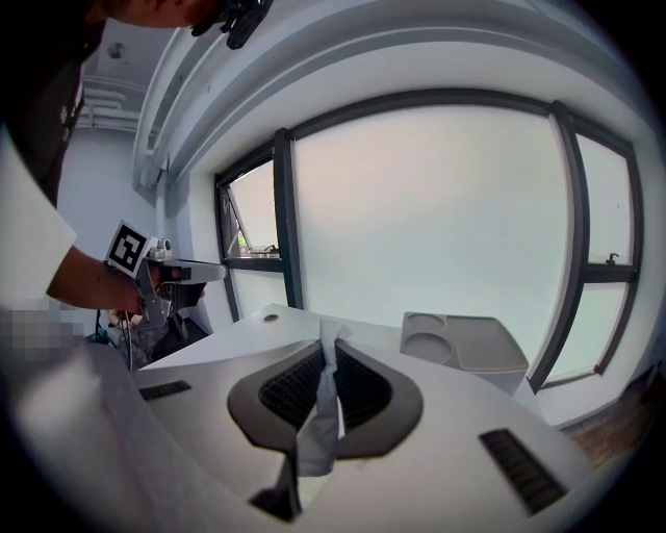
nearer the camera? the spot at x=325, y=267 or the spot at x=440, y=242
Of the spot at x=325, y=267 and the spot at x=440, y=242, the shallower in depth is the spot at x=440, y=242.
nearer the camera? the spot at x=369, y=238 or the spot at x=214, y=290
Of the spot at x=369, y=238 and the spot at x=214, y=290, the shallower in depth is the spot at x=369, y=238.
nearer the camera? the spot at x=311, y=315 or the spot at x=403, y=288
Of the spot at x=311, y=315 and the spot at x=403, y=288, the shallower in depth is the spot at x=311, y=315.
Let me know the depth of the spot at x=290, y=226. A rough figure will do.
Relative to the camera, the spot at x=290, y=226 sits at a depth of 96 cm.
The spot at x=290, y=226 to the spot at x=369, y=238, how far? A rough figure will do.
From the spot at x=290, y=226 to the spot at x=369, y=238 it is 49 cm.
